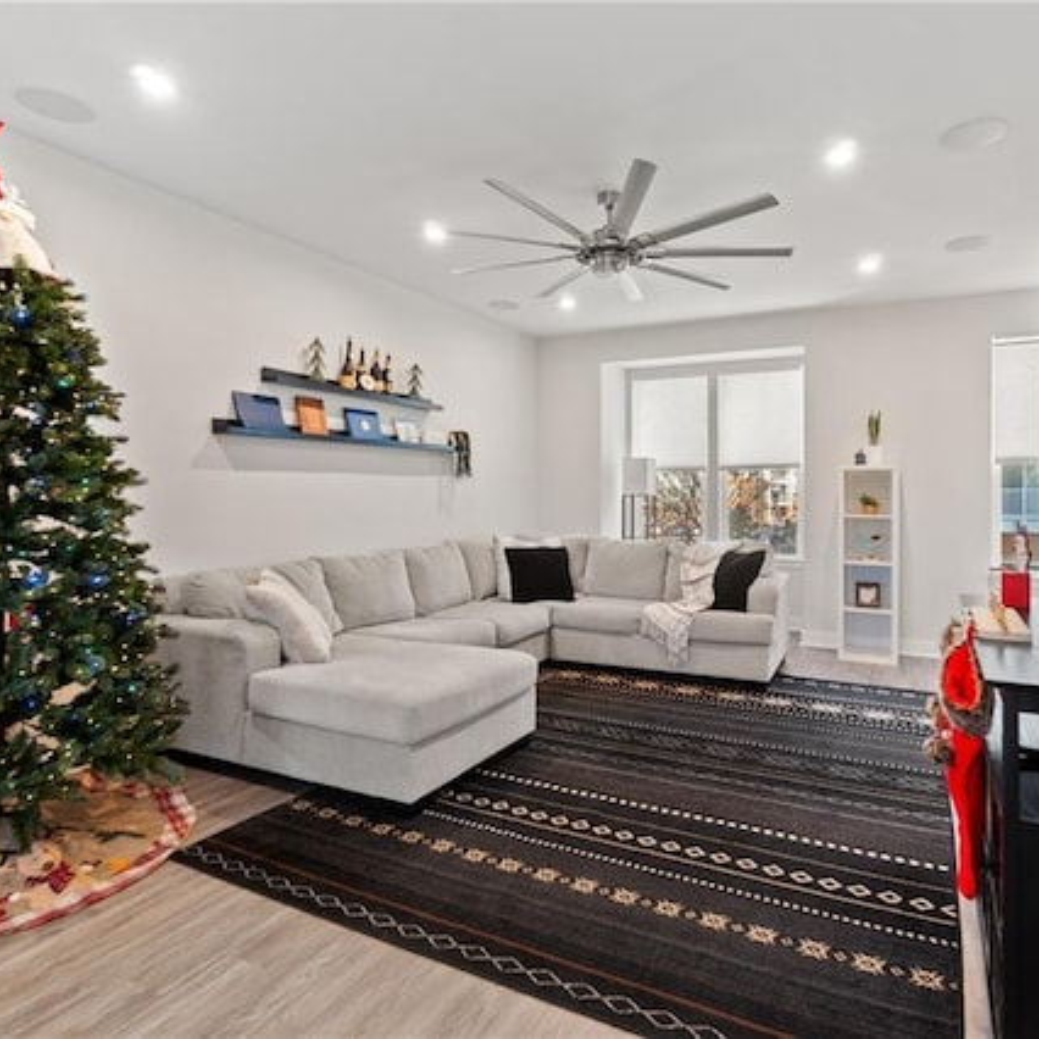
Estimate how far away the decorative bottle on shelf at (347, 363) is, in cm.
446.9
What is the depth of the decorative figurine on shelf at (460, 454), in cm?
557.0
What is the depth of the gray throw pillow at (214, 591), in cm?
331.1
